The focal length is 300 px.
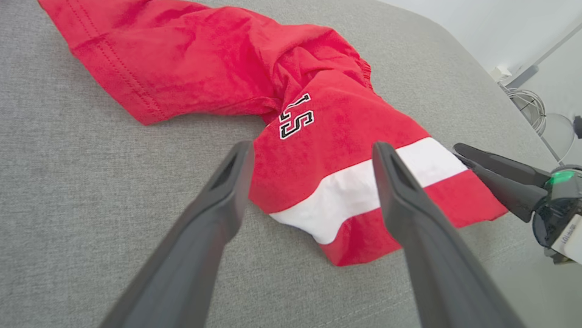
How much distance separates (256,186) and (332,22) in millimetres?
300

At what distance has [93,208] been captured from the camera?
0.169 metres

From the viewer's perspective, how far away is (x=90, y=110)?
189 mm

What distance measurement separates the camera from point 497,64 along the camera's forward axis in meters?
1.070

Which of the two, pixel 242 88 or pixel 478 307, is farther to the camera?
pixel 242 88

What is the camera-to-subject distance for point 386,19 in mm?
480

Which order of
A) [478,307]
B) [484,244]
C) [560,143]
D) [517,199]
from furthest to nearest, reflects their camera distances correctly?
[560,143], [484,244], [517,199], [478,307]

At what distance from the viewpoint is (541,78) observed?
1044 millimetres

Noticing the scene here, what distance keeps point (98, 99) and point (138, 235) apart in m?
0.094

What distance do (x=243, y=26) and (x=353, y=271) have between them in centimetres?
20.5

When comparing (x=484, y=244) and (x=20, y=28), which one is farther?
(x=484, y=244)

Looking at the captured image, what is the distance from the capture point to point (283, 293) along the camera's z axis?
7.95 inches

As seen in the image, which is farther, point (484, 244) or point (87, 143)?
point (484, 244)

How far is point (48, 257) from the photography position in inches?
6.04

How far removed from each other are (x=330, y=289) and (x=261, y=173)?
10.2cm

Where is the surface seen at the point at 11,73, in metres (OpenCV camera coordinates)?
(-0.174, -0.056, 0.179)

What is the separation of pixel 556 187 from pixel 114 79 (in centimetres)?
33.1

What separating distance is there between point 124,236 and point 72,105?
0.090m

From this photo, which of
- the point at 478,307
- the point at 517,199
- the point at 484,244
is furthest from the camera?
the point at 484,244

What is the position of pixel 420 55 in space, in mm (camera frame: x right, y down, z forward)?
(212, -176, 457)

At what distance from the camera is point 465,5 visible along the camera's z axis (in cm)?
78.9

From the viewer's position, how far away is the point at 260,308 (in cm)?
19.3

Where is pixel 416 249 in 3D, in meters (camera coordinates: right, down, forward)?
(0.030, 0.020, 0.071)
